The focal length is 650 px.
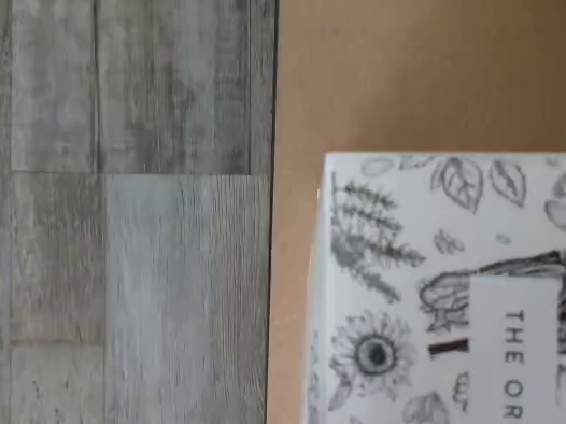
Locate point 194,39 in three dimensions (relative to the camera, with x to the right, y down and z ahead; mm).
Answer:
(-50, -97, 371)

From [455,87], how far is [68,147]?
8.48 inches

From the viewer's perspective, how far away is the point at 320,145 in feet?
0.967

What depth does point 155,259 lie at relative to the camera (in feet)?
1.218

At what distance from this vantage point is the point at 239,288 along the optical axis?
371mm

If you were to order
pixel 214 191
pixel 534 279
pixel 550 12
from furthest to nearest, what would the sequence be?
pixel 214 191, pixel 550 12, pixel 534 279

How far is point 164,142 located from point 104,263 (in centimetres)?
7.6

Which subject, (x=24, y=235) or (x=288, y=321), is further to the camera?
(x=24, y=235)

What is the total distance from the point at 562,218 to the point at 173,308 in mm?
289

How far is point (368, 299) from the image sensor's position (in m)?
0.112

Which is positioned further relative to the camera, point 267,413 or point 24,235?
point 24,235

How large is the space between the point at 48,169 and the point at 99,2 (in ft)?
0.322

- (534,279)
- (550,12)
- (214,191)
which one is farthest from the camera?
(214,191)

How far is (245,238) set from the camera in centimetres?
37.1

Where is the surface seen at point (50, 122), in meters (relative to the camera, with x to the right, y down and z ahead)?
(-0.132, -0.051, 0.372)

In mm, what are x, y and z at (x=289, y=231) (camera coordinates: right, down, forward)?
(3, 9, 295)

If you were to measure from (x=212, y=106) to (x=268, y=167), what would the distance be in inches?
1.85

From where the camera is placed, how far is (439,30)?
0.292m

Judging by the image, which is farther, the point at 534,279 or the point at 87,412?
the point at 87,412

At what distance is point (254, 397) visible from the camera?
14.57 inches

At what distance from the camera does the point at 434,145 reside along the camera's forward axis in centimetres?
29.2

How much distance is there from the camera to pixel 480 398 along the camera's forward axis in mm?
108

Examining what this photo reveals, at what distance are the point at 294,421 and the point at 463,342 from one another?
0.200 metres
